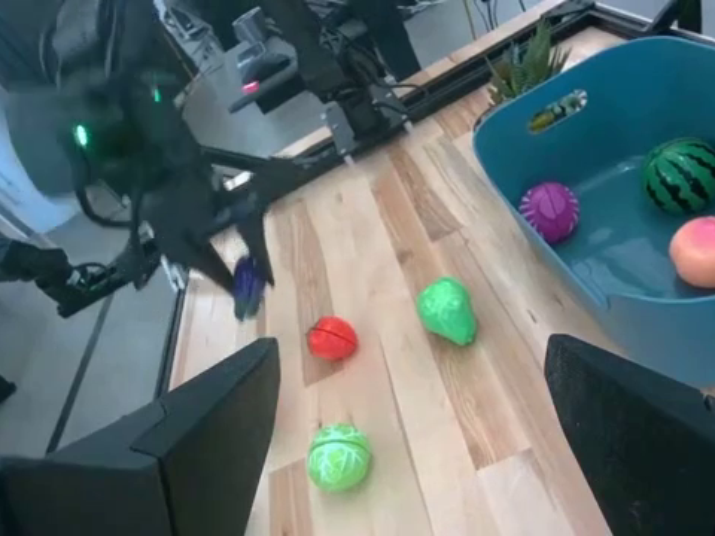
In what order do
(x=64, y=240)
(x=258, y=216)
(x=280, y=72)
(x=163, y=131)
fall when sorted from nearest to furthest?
(x=163, y=131), (x=258, y=216), (x=280, y=72), (x=64, y=240)

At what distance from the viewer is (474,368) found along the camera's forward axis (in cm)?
40.4

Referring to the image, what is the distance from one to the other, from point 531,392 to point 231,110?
943mm

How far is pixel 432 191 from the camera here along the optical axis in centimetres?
60.7

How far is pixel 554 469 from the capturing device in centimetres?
32.0

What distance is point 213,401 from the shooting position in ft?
0.243

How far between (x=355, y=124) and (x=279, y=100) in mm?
404

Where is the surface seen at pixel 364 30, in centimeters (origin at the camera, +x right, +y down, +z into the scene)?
(1.5, -50.8, 103.6)

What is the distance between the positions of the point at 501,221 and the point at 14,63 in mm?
3831

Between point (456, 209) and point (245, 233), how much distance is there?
250 mm

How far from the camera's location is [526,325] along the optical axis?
40.9 centimetres

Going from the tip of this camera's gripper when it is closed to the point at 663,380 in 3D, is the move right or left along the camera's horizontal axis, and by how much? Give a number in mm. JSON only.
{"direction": "right", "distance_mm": 38}

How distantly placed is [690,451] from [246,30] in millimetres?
1456

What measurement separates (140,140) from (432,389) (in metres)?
0.312

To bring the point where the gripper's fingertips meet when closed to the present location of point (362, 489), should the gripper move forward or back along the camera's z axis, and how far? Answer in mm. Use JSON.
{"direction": "forward", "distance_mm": 268}

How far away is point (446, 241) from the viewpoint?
529 millimetres

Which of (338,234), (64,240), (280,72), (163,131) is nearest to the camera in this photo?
(163,131)

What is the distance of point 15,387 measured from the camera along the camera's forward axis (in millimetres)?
2575

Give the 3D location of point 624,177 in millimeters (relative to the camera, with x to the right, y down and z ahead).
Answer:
(261, -88, 464)

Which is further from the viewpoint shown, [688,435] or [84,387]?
[84,387]

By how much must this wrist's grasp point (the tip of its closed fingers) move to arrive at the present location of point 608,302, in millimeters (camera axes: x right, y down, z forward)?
(131, 1, 165)

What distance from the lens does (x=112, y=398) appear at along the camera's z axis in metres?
2.096

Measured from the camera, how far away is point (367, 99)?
2.408 ft

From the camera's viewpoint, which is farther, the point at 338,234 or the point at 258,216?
the point at 338,234

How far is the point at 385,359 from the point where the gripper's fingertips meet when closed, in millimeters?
355

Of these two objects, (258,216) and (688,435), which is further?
(258,216)

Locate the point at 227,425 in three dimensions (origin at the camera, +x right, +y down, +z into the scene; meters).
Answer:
(-0.020, 0.025, 0.077)
